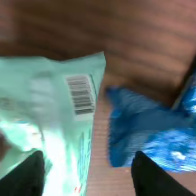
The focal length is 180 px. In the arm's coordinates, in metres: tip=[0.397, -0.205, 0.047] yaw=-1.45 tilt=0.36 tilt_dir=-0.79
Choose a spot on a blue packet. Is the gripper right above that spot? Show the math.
Blue packet: at (169, 130)
Spot straight below the gripper: (80, 150)
Offset right in the image ≈ 0.068 m
Offset up in the image ≈ 0.002 m
Image right, in the arm's axes = (cos(yaw), sin(yaw)) = (cos(-1.45), sin(-1.45)) = (0.121, -0.993)
Image up, in the arm's axes = (-sin(yaw), cos(yaw)) = (0.993, 0.121)
Move = offset right * image right + offset up * image up = 0.068 * (0.121, -0.993) + 0.002 * (0.993, 0.121) = (0.010, -0.067) m
New position = tip + move = (0.397, -0.205) + (0.010, -0.067) = (0.407, -0.272) m
Length of the move = sqrt(0.010^2 + (-0.067)^2) = 0.068 m
Lined up (within 0.02 m)? 0.068 >= 0.02, so no
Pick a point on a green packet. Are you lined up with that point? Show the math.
Green packet: at (41, 107)
Spot straight below the gripper: (80, 150)
Offset right in the image ≈ -0.021 m
Offset up in the image ≈ 0.026 m
Image right, in the arm's axes = (cos(yaw), sin(yaw)) = (cos(-1.45), sin(-1.45)) = (0.121, -0.993)
Image up, in the arm's axes = (-sin(yaw), cos(yaw)) = (0.993, 0.121)
Move = offset right * image right + offset up * image up = -0.021 * (0.121, -0.993) + 0.026 * (0.993, 0.121) = (0.023, 0.024) m
New position = tip + move = (0.397, -0.205) + (0.023, 0.024) = (0.420, -0.181) m
Length of the move = sqrt(0.023^2 + 0.024^2) = 0.033 m
Lined up (within 0.02 m)? 0.033 >= 0.02, so no
